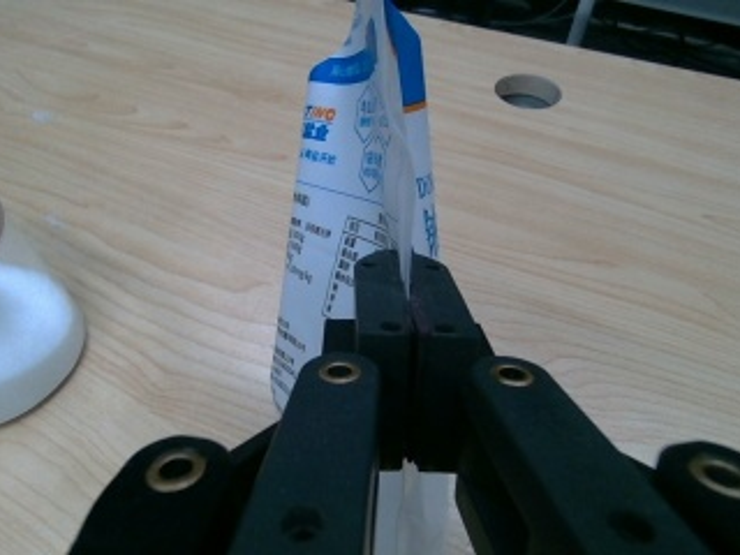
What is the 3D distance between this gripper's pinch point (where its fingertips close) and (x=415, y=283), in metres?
0.02

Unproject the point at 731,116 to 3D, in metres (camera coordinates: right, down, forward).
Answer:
(0.252, -0.112, 0.355)

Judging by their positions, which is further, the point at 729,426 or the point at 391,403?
the point at 729,426

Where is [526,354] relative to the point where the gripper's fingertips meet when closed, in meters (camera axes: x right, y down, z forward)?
(0.067, 0.028, 0.124)

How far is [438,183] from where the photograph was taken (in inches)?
12.34

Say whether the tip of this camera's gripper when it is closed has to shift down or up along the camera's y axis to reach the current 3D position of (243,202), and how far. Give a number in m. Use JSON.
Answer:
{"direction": "up", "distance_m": 0.054}

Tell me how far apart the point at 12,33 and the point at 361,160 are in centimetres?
50.7

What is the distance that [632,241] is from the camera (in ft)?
0.93

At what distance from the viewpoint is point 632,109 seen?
0.36 meters

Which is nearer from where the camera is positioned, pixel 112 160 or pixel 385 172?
pixel 385 172

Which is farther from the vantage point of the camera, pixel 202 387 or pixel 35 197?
pixel 35 197

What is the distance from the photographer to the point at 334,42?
0.43 meters

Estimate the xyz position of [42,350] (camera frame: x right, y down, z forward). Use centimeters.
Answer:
(-14.1, 3.1, 21.0)

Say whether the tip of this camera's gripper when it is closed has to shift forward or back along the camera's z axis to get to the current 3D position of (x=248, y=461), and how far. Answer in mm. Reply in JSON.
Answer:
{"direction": "back", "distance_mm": 46}

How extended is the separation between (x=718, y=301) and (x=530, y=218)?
0.10 meters

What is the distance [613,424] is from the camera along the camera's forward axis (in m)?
0.22

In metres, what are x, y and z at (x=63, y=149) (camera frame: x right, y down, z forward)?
(-0.214, -0.089, 0.341)

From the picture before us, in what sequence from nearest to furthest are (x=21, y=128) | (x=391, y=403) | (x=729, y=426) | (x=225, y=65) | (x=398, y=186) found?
1. (x=391, y=403)
2. (x=398, y=186)
3. (x=729, y=426)
4. (x=21, y=128)
5. (x=225, y=65)

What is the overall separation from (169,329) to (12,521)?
0.322 ft

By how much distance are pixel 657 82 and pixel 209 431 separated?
39.7 centimetres

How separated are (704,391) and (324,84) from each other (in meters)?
0.21

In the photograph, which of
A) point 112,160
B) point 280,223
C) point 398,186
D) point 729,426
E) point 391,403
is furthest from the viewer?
point 112,160

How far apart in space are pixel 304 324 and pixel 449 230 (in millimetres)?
165

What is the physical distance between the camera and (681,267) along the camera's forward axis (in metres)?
0.27

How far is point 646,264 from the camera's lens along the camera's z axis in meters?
0.27

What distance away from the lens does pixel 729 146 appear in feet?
1.10

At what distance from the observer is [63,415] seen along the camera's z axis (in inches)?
8.56
